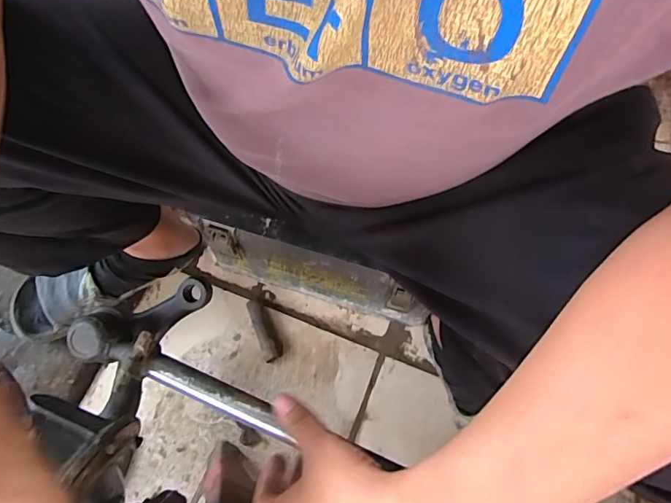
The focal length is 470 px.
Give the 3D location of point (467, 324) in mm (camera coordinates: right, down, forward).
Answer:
(107, 59, 390)

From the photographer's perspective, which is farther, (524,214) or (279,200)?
(279,200)

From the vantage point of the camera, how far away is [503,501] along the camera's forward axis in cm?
22.6

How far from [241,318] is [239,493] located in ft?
0.866

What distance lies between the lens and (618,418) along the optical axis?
22.1 centimetres

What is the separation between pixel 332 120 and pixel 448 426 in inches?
21.73

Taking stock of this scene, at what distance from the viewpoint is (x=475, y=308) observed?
1.232 feet

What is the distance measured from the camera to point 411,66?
0.229 m

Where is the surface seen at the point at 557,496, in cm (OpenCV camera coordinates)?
(10.4, 11.5, 22.9)

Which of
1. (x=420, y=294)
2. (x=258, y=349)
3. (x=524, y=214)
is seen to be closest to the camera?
(x=524, y=214)

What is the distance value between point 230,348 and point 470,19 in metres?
0.649

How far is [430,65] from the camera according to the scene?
222mm

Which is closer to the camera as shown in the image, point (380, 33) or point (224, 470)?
point (380, 33)

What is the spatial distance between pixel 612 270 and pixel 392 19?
0.601 feet

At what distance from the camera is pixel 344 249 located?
22.95 inches

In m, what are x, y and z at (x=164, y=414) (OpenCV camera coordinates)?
(-0.255, 0.242, 0.708)

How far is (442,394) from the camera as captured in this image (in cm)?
72.6

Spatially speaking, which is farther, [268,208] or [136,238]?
[136,238]

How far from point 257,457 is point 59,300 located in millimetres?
366

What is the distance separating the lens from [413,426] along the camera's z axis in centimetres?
70.5

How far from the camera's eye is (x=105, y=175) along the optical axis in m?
0.441

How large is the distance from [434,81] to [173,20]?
137mm

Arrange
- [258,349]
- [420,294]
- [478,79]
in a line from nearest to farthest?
[478,79], [420,294], [258,349]
